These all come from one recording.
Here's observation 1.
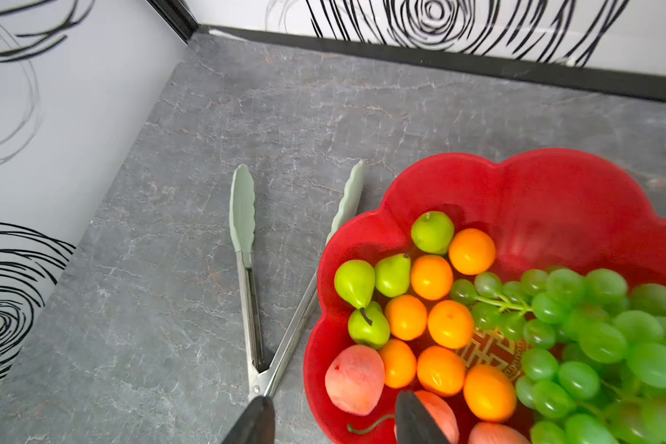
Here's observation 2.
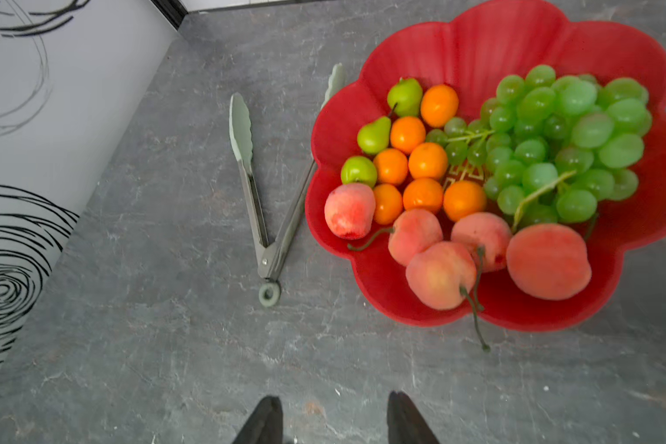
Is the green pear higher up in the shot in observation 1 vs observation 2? no
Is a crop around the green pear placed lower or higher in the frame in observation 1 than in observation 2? lower
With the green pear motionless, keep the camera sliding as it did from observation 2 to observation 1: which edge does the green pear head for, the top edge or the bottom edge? the bottom edge
